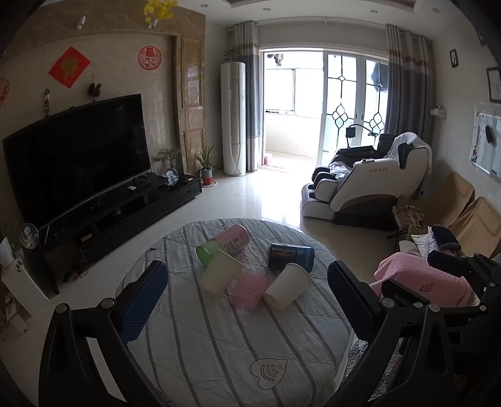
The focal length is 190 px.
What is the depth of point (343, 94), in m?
2.13
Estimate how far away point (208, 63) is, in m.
2.17
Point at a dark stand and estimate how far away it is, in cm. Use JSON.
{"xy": [141, 202], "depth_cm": 169.8}
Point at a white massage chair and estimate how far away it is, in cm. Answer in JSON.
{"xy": [369, 185], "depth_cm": 146.8}
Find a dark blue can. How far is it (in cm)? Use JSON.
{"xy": [291, 257], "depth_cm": 42.7}
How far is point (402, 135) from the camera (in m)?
1.47
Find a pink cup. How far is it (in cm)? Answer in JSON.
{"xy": [249, 291], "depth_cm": 35.1}
